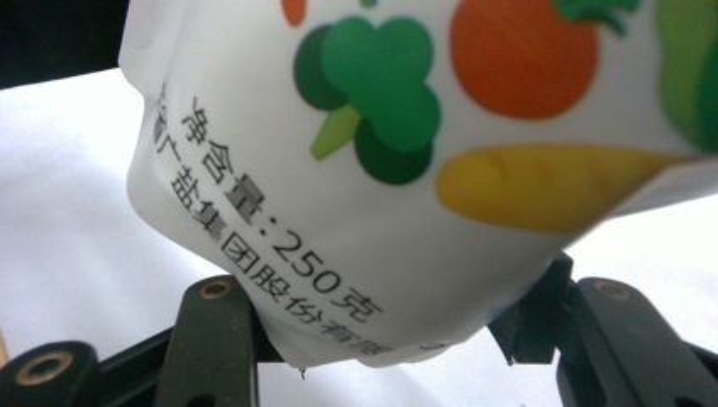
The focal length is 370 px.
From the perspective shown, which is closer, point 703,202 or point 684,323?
point 684,323

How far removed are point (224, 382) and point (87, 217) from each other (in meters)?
0.185

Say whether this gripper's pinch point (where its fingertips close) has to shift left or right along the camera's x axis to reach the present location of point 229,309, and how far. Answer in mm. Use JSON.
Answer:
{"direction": "left", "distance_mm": 33}

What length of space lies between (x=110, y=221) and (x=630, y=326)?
0.216 m

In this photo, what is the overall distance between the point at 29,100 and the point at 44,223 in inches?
6.32

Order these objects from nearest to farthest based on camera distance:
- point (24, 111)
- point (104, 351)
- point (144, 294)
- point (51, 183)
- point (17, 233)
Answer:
point (104, 351), point (144, 294), point (17, 233), point (51, 183), point (24, 111)

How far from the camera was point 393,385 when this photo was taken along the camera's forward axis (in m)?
0.134

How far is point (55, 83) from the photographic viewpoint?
307 mm

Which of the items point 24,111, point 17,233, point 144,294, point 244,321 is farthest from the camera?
point 24,111

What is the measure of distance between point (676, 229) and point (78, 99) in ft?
1.376

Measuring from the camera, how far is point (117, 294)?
0.157m

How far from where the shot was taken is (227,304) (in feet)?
0.226

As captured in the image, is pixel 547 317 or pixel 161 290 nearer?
pixel 547 317

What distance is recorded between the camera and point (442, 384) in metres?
0.135

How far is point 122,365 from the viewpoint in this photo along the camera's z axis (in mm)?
62

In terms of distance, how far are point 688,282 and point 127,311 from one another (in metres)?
0.257

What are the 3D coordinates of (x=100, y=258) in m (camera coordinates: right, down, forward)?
(-0.120, 0.026, 0.171)

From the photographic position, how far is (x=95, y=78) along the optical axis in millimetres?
318

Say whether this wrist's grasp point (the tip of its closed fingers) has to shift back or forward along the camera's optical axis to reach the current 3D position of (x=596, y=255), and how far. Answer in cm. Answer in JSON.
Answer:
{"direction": "forward", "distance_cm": 7.5}

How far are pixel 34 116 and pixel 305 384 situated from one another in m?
0.283

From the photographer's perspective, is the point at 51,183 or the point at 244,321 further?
the point at 51,183

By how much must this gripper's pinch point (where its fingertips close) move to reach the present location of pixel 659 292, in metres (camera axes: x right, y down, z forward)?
(0.132, 0.035, 0.059)

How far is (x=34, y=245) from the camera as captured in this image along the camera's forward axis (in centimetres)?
17.5

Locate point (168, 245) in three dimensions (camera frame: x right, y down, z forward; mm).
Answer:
(-93, 20, 179)

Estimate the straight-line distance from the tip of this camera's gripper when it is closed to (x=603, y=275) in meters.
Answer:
0.132

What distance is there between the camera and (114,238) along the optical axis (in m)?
0.181

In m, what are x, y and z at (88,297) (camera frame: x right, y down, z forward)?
(-0.114, 0.040, 0.155)
